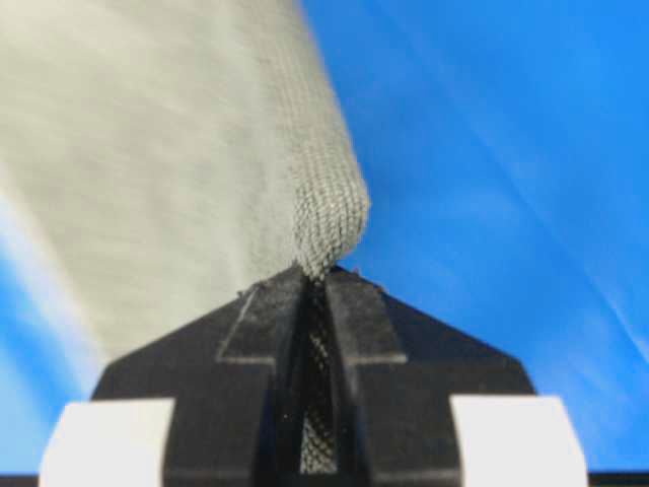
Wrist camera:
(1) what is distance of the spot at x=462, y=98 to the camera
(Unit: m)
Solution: 0.357
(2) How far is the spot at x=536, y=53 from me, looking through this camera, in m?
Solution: 0.355
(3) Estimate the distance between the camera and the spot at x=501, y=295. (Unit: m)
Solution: 0.332
